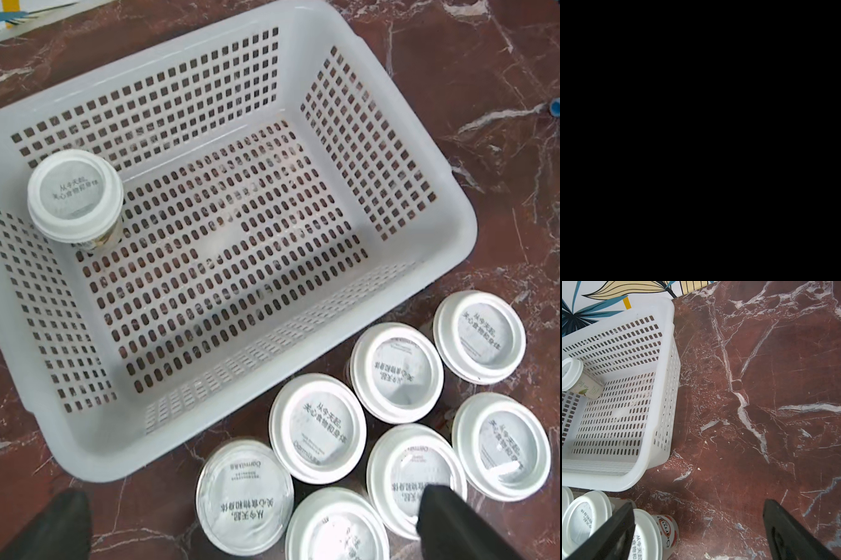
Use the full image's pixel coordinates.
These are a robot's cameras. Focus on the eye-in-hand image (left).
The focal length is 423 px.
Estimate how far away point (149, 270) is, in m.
0.398
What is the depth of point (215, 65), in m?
0.381
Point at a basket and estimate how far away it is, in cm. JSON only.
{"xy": [56, 417], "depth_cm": 26.7}
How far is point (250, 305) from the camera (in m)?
0.399
